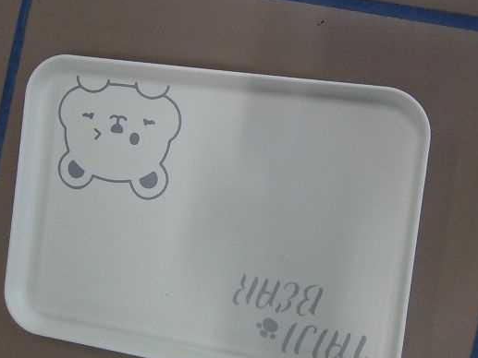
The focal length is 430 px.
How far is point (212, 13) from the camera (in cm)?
32.5
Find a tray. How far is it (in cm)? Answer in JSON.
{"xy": [214, 220], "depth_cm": 32.4}
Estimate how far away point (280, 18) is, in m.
0.32
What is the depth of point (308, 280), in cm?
31.3
